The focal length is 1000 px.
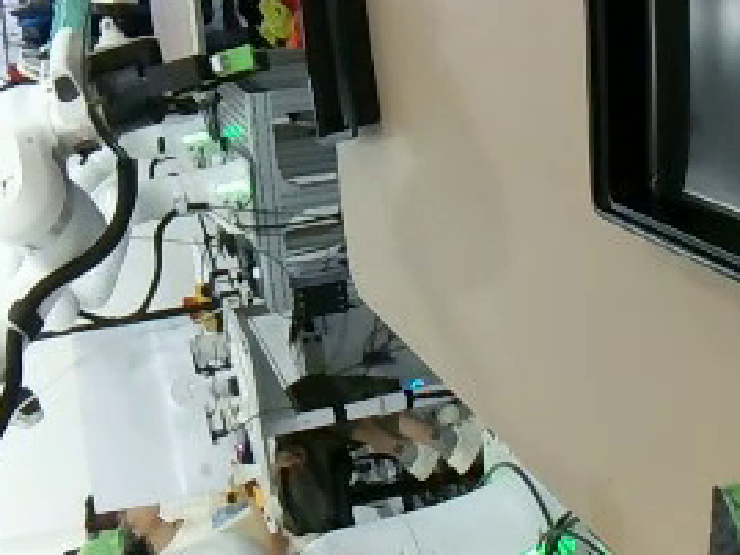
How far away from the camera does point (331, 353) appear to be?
3304 millimetres

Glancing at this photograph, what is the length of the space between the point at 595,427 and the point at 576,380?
0.032m

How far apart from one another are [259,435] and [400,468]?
84.6 centimetres

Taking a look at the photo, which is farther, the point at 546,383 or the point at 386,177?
the point at 386,177

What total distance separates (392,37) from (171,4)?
1.954m

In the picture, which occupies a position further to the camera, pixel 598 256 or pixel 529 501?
pixel 529 501

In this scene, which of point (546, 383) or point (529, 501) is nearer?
point (546, 383)

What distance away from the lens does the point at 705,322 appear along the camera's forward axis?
45.4 cm

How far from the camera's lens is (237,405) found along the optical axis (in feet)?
8.870

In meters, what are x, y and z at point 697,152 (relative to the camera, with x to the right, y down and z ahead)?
(0.148, -0.057, 0.434)

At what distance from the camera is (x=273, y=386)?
286.9 cm

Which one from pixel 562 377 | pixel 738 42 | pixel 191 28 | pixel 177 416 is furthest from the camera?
pixel 177 416

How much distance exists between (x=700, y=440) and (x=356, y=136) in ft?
1.708

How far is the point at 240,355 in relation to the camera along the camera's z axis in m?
2.716

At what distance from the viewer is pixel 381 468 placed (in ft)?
10.918

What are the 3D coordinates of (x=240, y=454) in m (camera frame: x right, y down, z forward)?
(-0.356, 0.480, 2.672)

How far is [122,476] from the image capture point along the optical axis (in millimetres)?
2537

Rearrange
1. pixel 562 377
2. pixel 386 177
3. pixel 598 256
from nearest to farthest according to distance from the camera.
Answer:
pixel 598 256, pixel 562 377, pixel 386 177

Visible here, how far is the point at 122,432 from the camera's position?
263.5 cm

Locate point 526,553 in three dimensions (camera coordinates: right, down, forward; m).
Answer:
(0.161, 0.291, 1.010)

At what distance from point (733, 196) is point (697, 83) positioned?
5.5 cm

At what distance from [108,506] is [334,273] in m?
0.908

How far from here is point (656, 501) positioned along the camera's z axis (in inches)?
20.82
